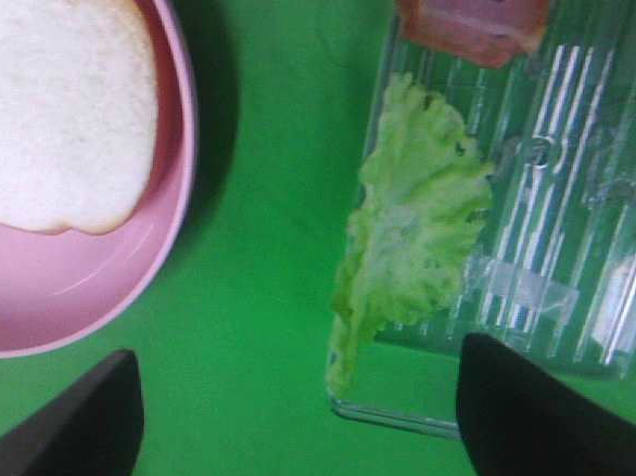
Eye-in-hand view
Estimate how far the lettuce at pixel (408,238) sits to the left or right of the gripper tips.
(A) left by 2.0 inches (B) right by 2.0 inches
B
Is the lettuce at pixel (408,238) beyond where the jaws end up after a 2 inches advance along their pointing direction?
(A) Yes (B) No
A
